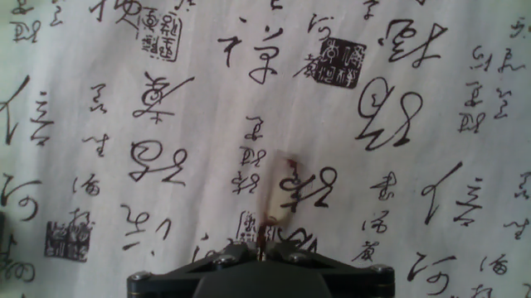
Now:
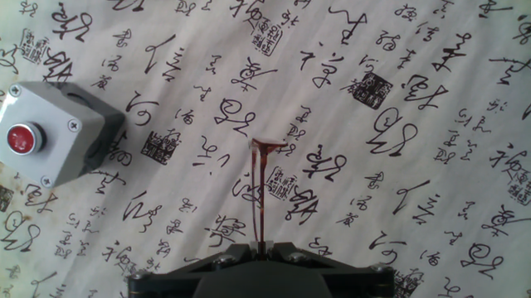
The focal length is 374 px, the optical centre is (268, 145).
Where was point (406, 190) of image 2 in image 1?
[434, 186]
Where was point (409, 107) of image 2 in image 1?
[399, 69]
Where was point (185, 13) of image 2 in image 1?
[30, 40]
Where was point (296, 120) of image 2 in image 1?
[247, 139]
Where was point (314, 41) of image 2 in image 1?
[233, 19]
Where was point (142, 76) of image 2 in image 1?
[4, 150]
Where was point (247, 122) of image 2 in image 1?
[179, 164]
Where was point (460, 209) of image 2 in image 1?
[515, 186]
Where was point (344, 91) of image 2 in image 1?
[300, 77]
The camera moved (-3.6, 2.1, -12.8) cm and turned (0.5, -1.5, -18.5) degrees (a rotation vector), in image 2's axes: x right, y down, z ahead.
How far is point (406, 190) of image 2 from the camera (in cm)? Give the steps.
In image 1: (434, 186)
Lens distortion: small
With the camera's turn undone = (434, 186) rotated by (-0.5, 1.5, 18.5) degrees = (423, 243)
Shift in y = 243 − 190 = 53 px
Pixels from centre = 243 − 145 = 98 px
Depth = (focal length × move down − pixels from centre × move ahead) / shift = (374 × 2.1 − 98 × (-12.8)) / 53 = (785.4 − (-1254.4)) / 53 = 2039.8 / 53 = 38.5 cm
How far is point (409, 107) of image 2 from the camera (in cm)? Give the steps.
In image 1: (399, 69)
Lens distortion: small
With the camera's turn undone = (399, 69) rotated by (-0.5, 1.5, 18.5) degrees = (427, 119)
Shift in x = 427 − 409 = 18 px
Pixels from centre = 427 − 268 = 159 px
Depth = (focal length × move right − pixels from centre × move ahead) / shift = (374 × (-3.6) − 159 × (-12.8)) / 18 = (-1346.4 − (-2035.2)) / 18 = 688.8 / 18 = 38.3 cm
